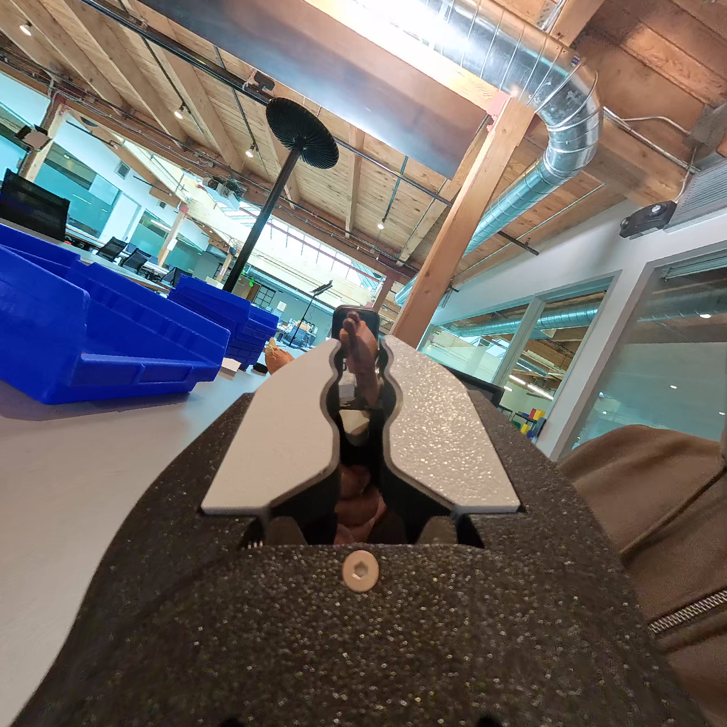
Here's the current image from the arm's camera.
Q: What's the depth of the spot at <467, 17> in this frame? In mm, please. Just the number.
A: 1442
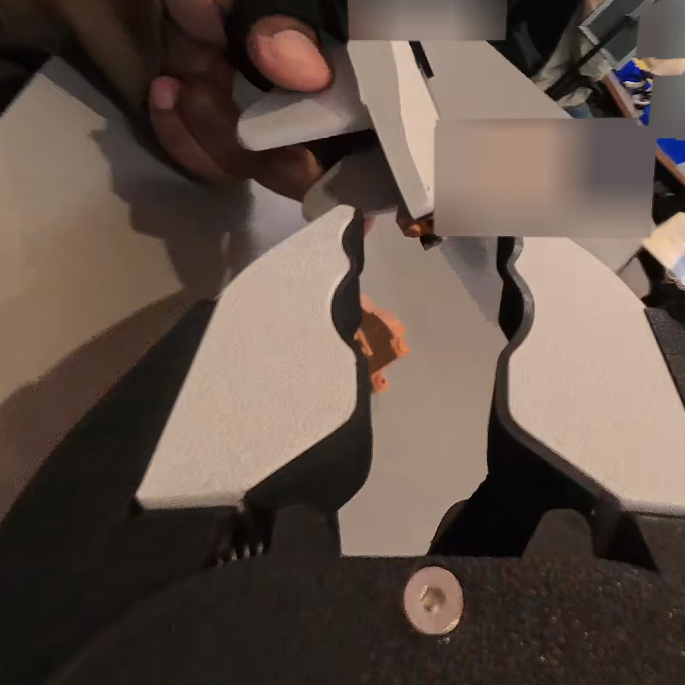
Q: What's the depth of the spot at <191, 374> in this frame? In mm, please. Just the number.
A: 86
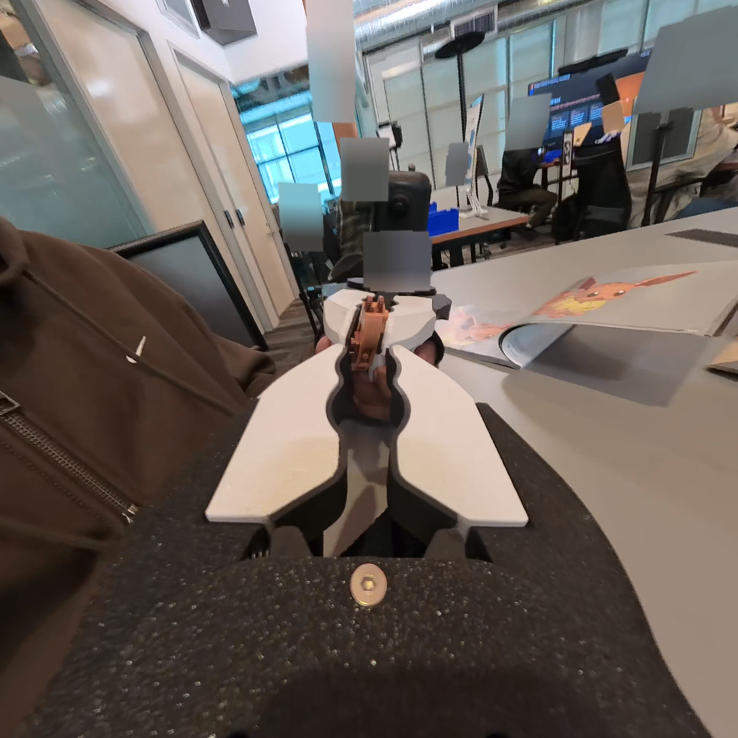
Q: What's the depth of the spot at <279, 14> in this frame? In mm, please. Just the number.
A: 3149
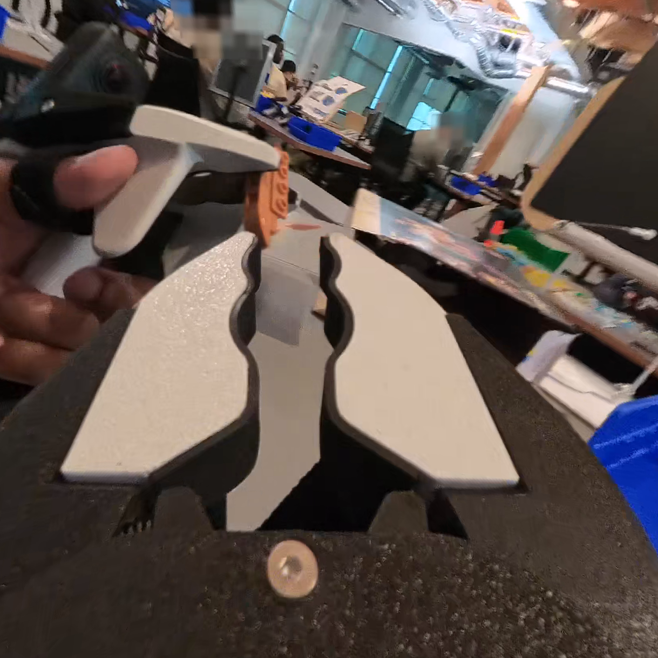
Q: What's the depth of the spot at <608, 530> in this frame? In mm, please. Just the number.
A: 67
